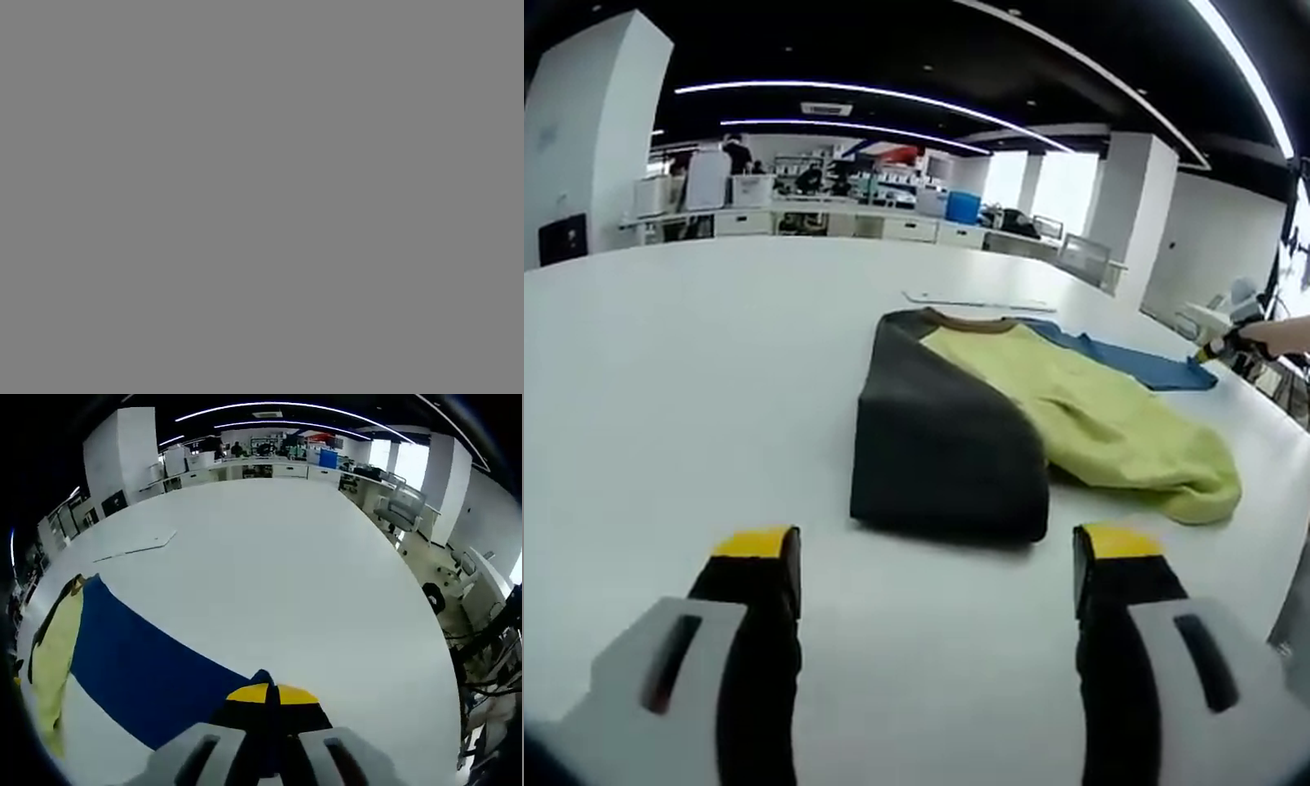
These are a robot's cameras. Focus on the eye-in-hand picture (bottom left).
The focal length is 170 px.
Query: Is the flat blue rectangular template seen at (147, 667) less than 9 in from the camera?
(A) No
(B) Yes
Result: B
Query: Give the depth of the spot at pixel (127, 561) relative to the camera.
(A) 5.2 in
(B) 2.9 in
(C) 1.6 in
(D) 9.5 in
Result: D
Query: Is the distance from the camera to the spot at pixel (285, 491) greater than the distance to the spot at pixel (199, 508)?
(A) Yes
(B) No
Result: A
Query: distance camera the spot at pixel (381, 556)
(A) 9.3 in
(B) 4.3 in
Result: A
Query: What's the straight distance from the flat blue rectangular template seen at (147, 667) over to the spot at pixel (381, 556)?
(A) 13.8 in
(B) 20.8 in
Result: A
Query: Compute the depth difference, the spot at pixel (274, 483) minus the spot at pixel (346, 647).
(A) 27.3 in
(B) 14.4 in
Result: B
